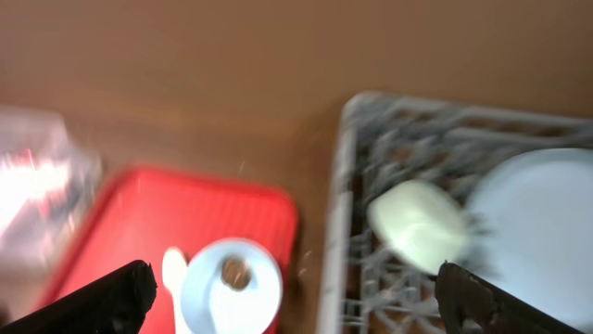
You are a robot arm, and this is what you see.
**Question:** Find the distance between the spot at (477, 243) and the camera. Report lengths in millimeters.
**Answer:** 383 millimeters

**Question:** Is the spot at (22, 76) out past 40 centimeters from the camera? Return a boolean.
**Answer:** True

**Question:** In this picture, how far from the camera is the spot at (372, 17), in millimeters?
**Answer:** 348 millimeters

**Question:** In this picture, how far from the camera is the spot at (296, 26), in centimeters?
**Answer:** 37.5 centimeters

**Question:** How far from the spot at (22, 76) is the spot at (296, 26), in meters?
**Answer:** 0.548 meters

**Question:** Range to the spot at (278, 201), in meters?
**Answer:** 0.454 meters

